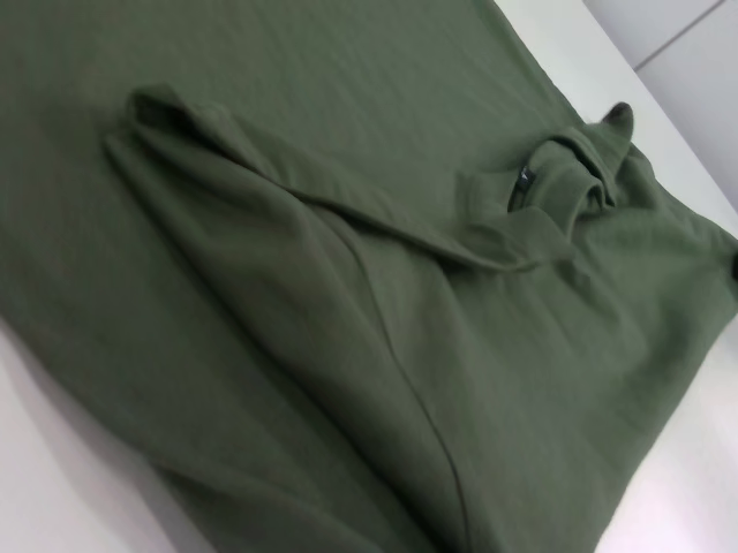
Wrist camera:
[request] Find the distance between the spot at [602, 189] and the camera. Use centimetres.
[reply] Maybe 52.7 cm.
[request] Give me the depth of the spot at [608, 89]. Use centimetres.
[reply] I'd estimate 72.3 cm.
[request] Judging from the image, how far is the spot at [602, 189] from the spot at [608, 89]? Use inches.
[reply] I get 9.6 in.
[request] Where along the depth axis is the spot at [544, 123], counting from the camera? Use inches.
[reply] It's about 21.4 in away.
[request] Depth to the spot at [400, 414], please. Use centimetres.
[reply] Roughly 26.4 cm from the viewpoint.
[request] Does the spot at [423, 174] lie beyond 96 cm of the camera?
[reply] no
